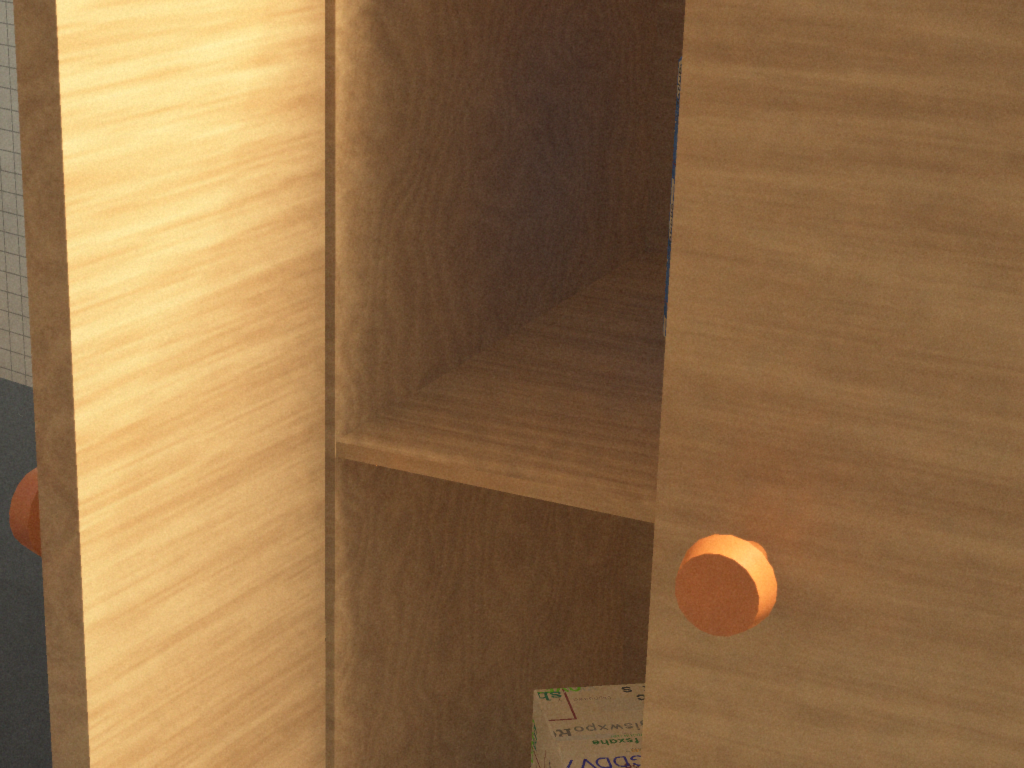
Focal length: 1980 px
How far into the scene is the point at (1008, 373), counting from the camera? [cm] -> 51 centimetres.
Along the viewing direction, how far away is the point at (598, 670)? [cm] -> 88 centimetres.
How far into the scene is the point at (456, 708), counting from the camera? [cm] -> 74 centimetres.
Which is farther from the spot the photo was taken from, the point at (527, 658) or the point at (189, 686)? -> The point at (527, 658).
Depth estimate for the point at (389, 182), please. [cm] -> 63 centimetres.
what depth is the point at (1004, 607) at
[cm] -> 53 centimetres.
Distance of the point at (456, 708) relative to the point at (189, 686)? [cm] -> 18 centimetres.
